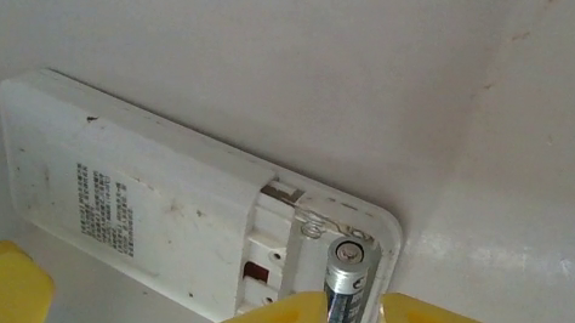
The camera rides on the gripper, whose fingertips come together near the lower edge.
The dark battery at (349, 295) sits 2.0 cm from the gripper's fingertips.
